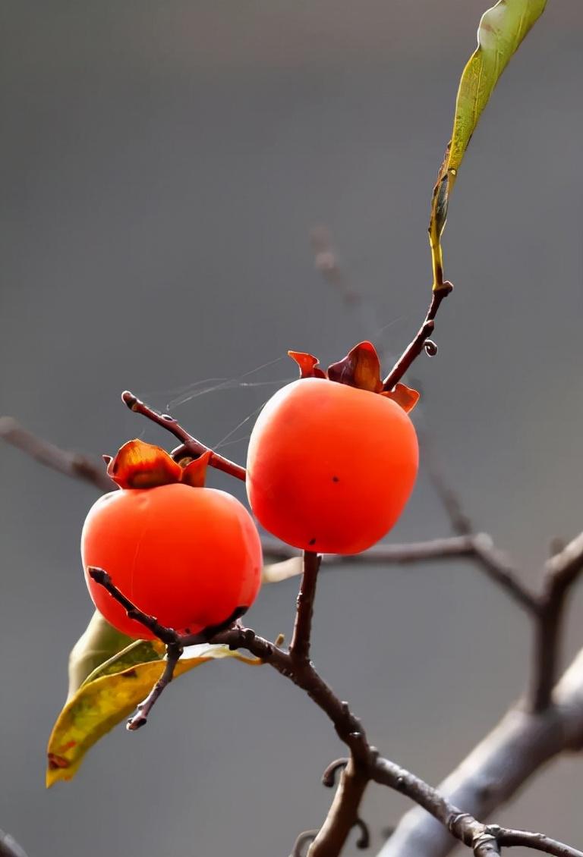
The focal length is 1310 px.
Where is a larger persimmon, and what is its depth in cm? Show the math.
Pixel: (332, 456)
Endpoints: (305, 548), (367, 343)
Span in the image = √((367 - 305)² + (548 - 343)²) = 214 px
True span ≈ 6.3 cm
Depth = focal length · true span / span in the image = 1310 · 6.3 / 214 = 38.6 cm
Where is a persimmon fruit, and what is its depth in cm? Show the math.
Pixel: (172, 556)
Endpoints: (81, 544), (259, 566)
Span in the image = √((259 - 81)² + (566 - 544)²) = 179 px
True span ≈ 5.5 cm
Depth = focal length · true span / span in the image = 1310 · 5.5 / 179 = 40.3 cm
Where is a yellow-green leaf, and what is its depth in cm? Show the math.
Pixel: (111, 707)
Endpoints: (48, 751), (223, 645)
Span in the image = √((223 - 48)² + (751 - 645)²) = 205 px
True span ≈ 6.7 cm
Depth = focal length · true span / span in the image = 1310 · 6.7 / 205 = 42.8 cm
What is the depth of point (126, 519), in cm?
40.0
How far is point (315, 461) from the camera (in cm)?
38.2
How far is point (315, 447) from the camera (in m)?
0.38
